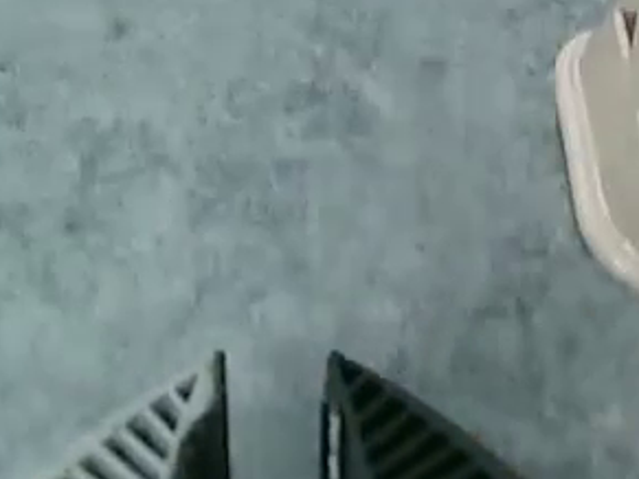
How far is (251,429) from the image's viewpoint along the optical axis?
16.8cm

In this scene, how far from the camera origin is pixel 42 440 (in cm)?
16.3

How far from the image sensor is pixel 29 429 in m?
0.164

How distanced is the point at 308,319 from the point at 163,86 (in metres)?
0.058

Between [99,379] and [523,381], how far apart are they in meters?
0.075

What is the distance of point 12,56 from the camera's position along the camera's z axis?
19.9 cm

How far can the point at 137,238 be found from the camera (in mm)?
184

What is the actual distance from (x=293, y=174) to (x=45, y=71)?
54 millimetres

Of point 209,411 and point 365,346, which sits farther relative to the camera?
point 365,346

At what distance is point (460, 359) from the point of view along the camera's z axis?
0.590 feet

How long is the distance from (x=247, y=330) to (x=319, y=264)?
1.9 cm

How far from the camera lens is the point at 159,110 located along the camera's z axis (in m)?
0.197

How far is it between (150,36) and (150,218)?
4.3 cm

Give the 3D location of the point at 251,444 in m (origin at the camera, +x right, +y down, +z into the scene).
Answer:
(-0.011, 0.034, 0.167)

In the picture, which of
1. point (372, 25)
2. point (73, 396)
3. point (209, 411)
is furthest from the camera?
point (372, 25)

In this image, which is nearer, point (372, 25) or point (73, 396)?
point (73, 396)

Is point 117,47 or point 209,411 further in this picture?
point 117,47

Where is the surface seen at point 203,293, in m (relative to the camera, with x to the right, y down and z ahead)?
(-0.021, 0.010, 0.180)

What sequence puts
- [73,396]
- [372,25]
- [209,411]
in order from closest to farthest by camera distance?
1. [209,411]
2. [73,396]
3. [372,25]

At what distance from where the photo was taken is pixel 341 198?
193 mm

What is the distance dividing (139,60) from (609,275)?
0.104 meters

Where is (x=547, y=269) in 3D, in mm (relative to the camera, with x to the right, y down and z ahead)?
(44, 6, 192)

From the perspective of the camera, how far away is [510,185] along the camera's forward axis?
0.653 feet
